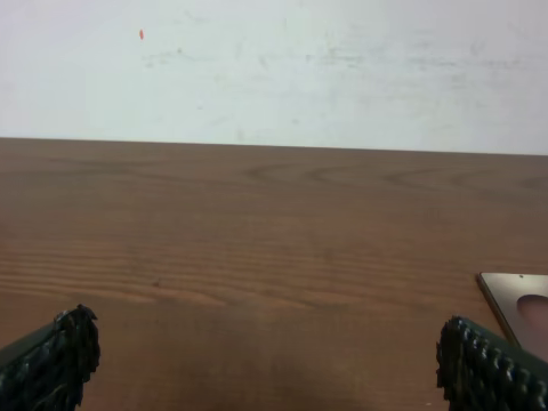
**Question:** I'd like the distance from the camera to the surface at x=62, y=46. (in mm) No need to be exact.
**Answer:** 518 mm

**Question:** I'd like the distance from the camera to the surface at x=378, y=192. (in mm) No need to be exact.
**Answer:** 485 mm

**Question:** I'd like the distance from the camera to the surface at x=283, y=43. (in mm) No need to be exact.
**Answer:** 516 mm

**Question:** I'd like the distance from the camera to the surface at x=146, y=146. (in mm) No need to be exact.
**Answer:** 584 mm

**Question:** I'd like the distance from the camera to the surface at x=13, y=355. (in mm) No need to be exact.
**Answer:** 70 mm

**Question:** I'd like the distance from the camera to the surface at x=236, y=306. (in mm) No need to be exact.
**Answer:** 314 mm

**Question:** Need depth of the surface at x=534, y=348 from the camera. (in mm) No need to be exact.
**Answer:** 283 mm

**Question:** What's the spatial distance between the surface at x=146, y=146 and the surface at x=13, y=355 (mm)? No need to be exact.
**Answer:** 549 mm

